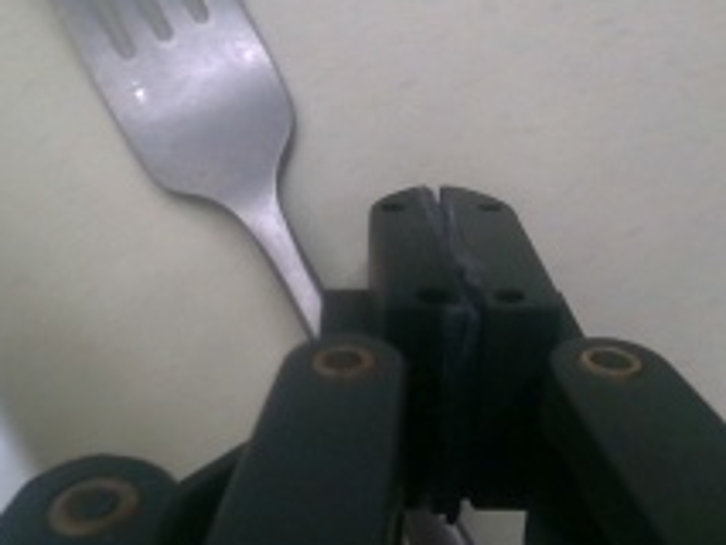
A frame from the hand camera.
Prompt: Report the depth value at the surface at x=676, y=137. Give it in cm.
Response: 11.3 cm

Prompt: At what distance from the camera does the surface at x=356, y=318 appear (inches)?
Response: 3.5 in

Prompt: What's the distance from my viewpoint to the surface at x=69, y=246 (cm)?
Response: 10.5 cm

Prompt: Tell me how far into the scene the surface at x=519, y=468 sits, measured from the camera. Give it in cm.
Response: 8.6 cm

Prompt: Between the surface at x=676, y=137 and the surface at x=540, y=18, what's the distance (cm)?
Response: 2.7 cm

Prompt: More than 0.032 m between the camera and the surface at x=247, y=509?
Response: yes

